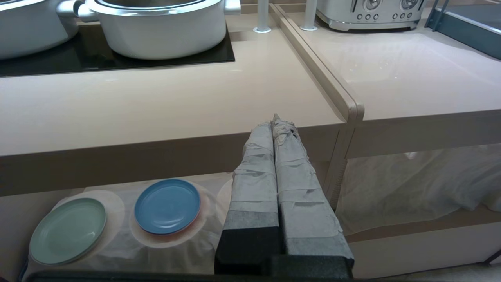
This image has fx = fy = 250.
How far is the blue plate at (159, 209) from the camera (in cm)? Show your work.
Actual size ≈ 19.0 cm
Edges: (136, 219), (198, 194)
Size in the image = sqrt((198 - 136)^2 + (219 - 194)^2) = 67 px
Distance from the camera = focal length * actual size / size in the image = 250 * 19.0 / 67 = 70.9 cm
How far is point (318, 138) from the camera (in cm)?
43.9
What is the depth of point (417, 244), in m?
0.862
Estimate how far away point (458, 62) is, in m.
0.605
